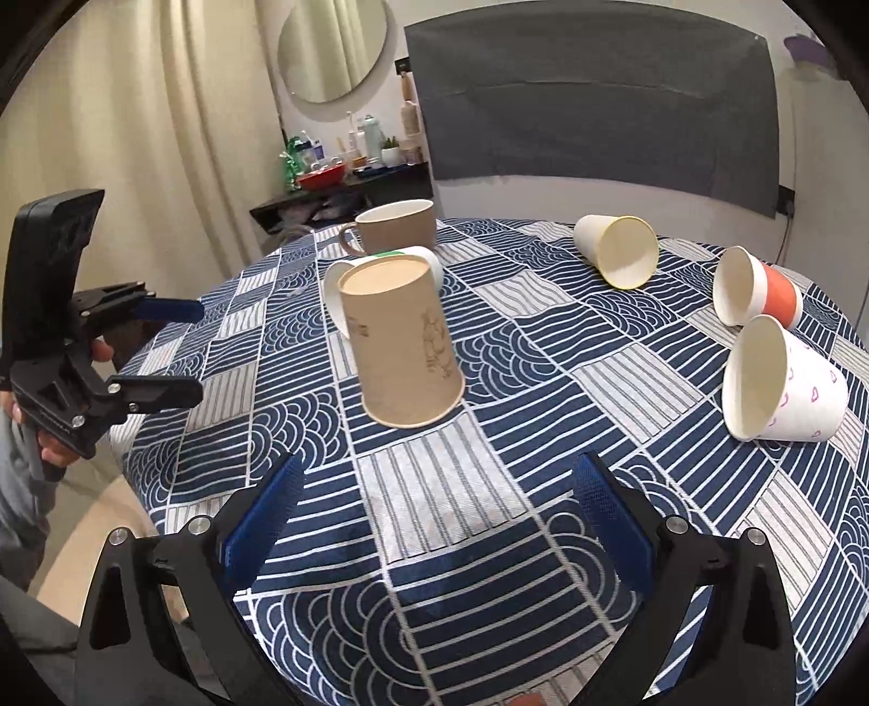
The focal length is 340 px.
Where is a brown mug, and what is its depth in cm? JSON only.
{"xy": [402, 224], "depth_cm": 35.6}
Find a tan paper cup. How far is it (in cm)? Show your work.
Pixel: (411, 380)
Edges: (386, 257), (420, 426)
Span in the image = sqrt((420 - 386)^2 + (426 - 257)^2) = 172 px
True span: about 10.2 cm
Depth = focal length * true span / span in the image = 340 * 10.2 / 172 = 20.2 cm
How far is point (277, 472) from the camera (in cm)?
9.4
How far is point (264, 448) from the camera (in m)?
0.201
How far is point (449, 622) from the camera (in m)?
0.107
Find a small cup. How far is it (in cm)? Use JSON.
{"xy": [619, 246], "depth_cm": 27.0}
